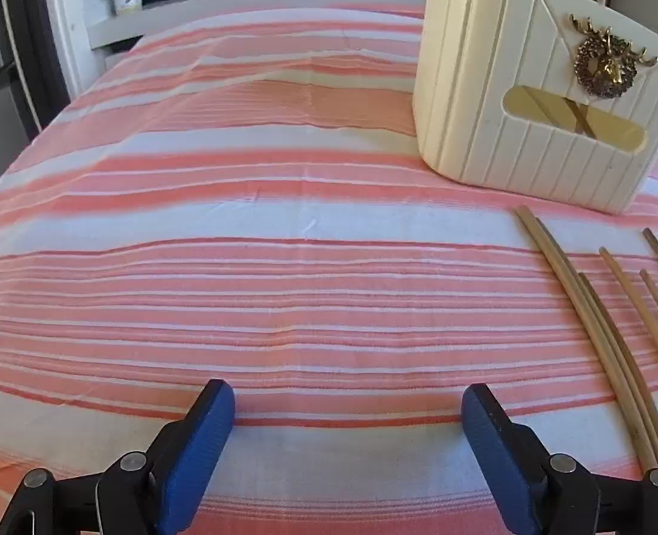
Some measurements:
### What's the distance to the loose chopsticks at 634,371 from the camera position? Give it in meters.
Approximately 0.116 meters.

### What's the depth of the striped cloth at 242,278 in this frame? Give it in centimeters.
Approximately 15.0 centimeters.

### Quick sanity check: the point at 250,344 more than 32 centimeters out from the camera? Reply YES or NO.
NO.

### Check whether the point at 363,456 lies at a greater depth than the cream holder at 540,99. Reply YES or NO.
NO.

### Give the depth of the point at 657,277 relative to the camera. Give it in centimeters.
Approximately 15.4 centimeters.

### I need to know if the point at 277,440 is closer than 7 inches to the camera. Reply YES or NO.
YES.

